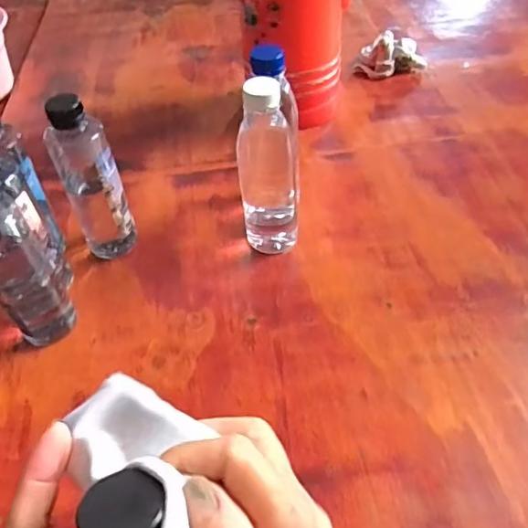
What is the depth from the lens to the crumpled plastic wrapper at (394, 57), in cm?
81.5
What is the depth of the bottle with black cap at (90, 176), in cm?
54.8
